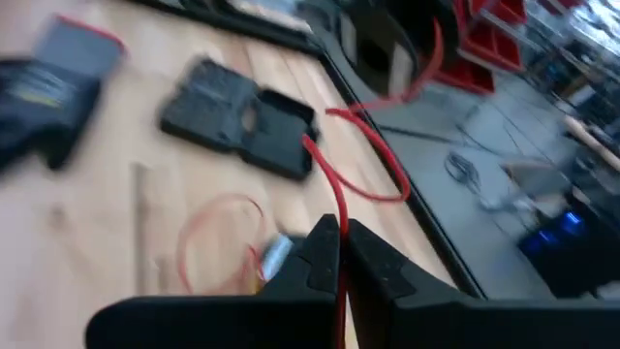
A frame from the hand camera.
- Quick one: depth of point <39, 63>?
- 30.1cm.
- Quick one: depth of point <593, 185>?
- 202.4cm.
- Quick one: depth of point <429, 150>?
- 254.7cm.
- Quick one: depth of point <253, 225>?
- 31.6cm.
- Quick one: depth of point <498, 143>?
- 349.4cm.
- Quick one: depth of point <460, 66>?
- 305.5cm.
